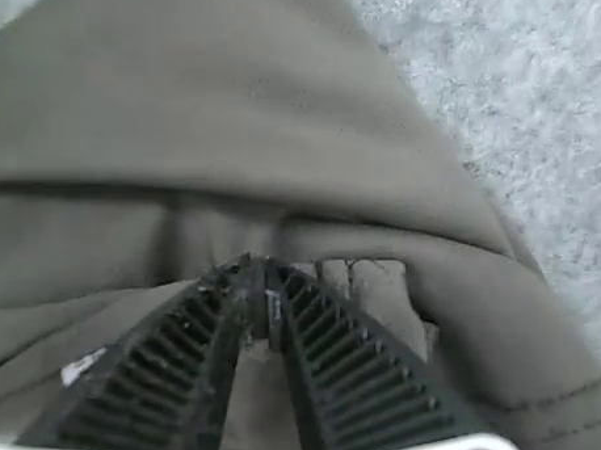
Q: From this vantage point, how far off is the point at (318, 266) (centimeters)?
A: about 14.8 centimetres
Q: Seen from the camera, which is farther off, the olive shirt near (218, 122) or the point at (545, 265)?
A: the point at (545, 265)
Q: The point at (225, 282) from the olive shirt near (218, 122), distance (centimeters)?
A: about 3.9 centimetres
Q: As seen in the photo, which lies farther from the camera: the point at (189, 417) or the point at (288, 9)?
A: the point at (288, 9)
Q: What is the distance between the camera and the point at (225, 282) (centimeters)?
A: about 12.7 centimetres
Q: I need the actual distance from the point at (318, 266) to the point at (288, 9), not the on-screen one. Report lengths in centimeters.
A: about 6.3 centimetres
Q: Where along the depth axis is the point at (542, 100), counting from the camera (centimeters)?
A: about 16.1 centimetres
